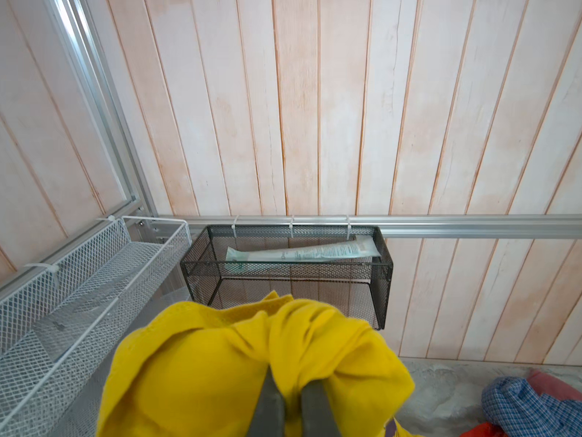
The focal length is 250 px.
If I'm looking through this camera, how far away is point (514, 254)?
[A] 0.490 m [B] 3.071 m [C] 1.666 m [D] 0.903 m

A

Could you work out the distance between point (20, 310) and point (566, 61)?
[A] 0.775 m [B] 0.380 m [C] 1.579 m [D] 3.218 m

A

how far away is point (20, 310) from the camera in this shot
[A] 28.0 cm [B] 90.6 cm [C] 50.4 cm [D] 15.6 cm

A

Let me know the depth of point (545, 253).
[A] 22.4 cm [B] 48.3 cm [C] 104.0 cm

B

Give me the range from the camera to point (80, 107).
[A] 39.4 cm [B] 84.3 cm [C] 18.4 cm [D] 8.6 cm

A

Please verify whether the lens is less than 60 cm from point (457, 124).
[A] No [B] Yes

B

